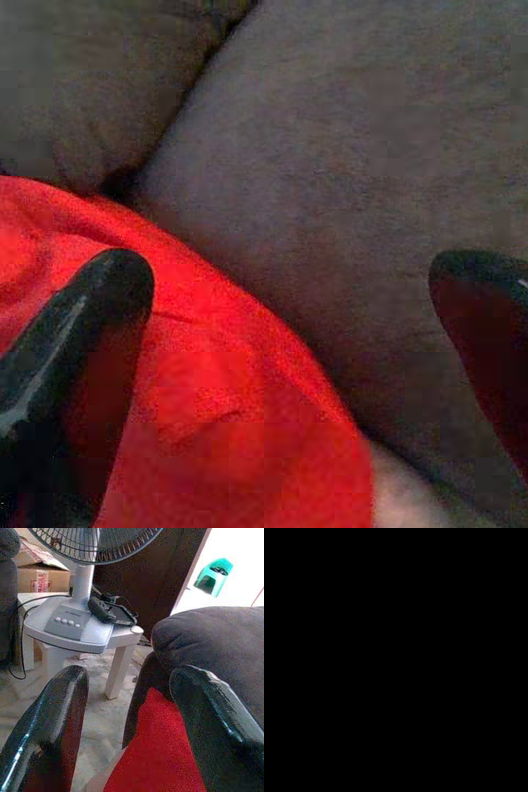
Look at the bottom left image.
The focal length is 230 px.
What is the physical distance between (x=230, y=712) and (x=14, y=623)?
0.850 meters

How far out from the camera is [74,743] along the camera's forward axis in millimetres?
74

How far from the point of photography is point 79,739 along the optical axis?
3.21 inches

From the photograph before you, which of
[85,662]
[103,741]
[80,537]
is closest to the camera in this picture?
[80,537]

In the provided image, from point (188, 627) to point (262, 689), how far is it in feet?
0.463

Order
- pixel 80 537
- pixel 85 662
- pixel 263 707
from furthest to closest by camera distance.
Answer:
pixel 85 662 > pixel 80 537 > pixel 263 707

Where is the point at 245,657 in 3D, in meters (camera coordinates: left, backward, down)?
(-0.169, -0.343, -0.004)

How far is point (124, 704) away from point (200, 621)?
0.638 meters

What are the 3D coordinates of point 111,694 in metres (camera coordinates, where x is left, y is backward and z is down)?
(0.087, -0.921, 0.142)

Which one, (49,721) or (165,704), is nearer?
(49,721)

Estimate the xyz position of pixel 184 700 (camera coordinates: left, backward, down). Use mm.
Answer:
(-22, -95, 17)

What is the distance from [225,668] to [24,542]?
38.21 inches

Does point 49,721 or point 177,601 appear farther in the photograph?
point 177,601

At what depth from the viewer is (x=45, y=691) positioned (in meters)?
0.072

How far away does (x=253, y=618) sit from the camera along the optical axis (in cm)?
44.7

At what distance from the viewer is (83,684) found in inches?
3.60

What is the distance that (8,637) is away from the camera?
783 millimetres

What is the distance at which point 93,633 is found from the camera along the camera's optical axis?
0.604 metres

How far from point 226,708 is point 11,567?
0.776 meters

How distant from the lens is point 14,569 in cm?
67.3

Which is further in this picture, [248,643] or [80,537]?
[80,537]

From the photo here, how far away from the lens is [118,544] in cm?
46.9

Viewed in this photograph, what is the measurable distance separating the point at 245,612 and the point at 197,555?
72.6cm
